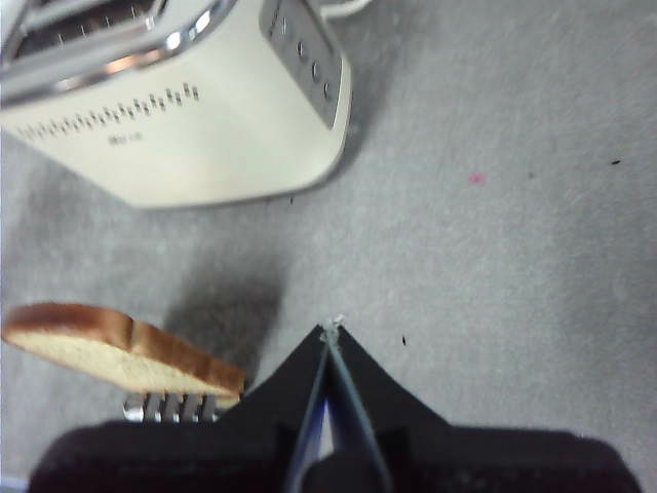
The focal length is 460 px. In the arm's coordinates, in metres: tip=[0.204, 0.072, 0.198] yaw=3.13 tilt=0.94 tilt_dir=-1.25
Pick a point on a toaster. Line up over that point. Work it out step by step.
Toaster: at (175, 102)
Going straight down, the gripper lands at: (458, 421)
Gap right in the picture ≈ -0.126 m
Gap up in the picture ≈ 0.175 m
Picture right, in the arm's axes = (cos(yaw), sin(yaw)) = (cos(3.13), sin(3.13)) = (-1.000, 0.012)
Picture up, in the arm's axes = (-sin(yaw), cos(yaw)) = (-0.012, -1.000)
Move = gap right × picture right + gap up × picture up = -0.126 × (-1.000, 0.012) + 0.175 × (-0.012, -1.000) = (0.124, -0.177) m
Goal = tip + move = (0.204, 0.072) + (0.124, -0.177) = (0.328, -0.105) m
Distance to move = √(0.124² + (-0.177)²) = 0.216 m
Lined up to begin with (within 0.02 m)? 0.216 ≥ 0.02, so no
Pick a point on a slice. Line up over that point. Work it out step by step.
Slice: at (97, 341)
Going straight down, the gripper lands at: (458, 421)
Gap right in the picture ≈ -0.168 m
Gap up in the picture ≈ 0.033 m
Picture right, in the arm's axes = (cos(yaw), sin(yaw)) = (cos(3.13), sin(3.13)) = (-1.000, 0.012)
Picture up, in the arm's axes = (-sin(yaw), cos(yaw)) = (-0.012, -1.000)
Move = gap right × picture right + gap up × picture up = -0.168 × (-1.000, 0.012) + 0.033 × (-0.012, -1.000) = (0.168, -0.035) m
Goal = tip + move = (0.204, 0.072) + (0.168, -0.035) = (0.372, 0.037) m
Distance to move = √(0.168² + (-0.035)²) = 0.172 m
Lined up to begin with (within 0.02 m)? 0.172 ≥ 0.02, so no
